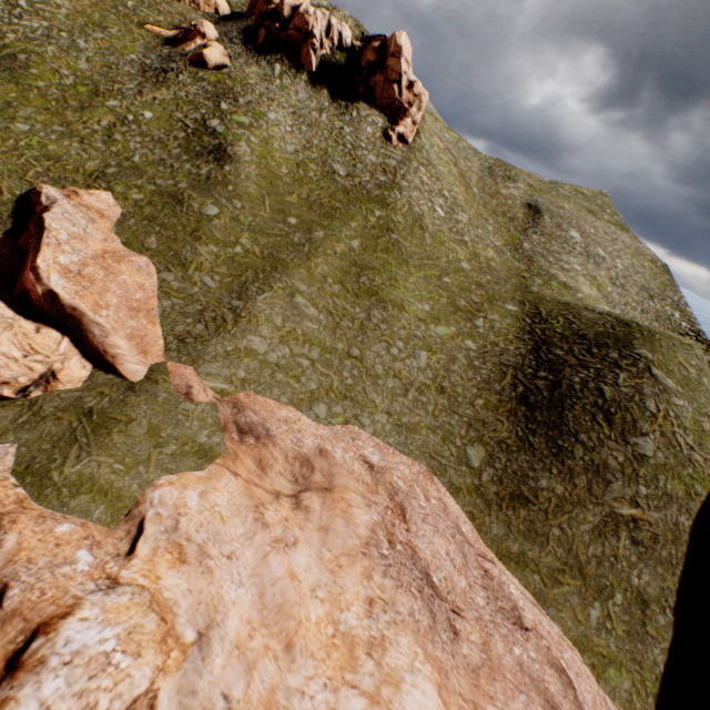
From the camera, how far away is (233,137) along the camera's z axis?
3362cm

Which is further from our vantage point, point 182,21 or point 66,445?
point 182,21

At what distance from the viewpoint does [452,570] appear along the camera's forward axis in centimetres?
1684

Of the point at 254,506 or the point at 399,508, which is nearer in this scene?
the point at 254,506

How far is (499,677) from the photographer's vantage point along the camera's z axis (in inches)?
564

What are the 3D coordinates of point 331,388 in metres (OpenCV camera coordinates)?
(-1.50, 2.13, 22.31)

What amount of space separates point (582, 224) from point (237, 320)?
53356 mm

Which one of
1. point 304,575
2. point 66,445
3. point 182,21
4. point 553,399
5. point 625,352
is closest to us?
point 304,575

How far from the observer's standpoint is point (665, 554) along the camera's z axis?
20781 mm

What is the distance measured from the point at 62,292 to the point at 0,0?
43.4m

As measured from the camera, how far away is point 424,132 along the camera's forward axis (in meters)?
48.1

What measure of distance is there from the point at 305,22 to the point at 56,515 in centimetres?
5168

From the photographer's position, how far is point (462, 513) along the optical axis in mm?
20141

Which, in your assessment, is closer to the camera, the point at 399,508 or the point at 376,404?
the point at 399,508

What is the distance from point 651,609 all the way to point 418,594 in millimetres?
14732

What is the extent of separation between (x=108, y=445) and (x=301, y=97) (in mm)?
42986

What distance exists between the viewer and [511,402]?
2470cm

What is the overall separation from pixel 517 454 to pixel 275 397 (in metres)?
15.5

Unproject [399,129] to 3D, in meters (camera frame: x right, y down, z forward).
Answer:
(5.51, -27.68, 43.53)

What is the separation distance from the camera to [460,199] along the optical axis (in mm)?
45031

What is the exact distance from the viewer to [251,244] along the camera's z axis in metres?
27.9

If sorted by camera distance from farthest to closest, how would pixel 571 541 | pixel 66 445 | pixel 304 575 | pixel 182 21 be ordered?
pixel 182 21
pixel 571 541
pixel 66 445
pixel 304 575

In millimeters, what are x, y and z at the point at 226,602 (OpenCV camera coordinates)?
(-4768, 9227, 13211)
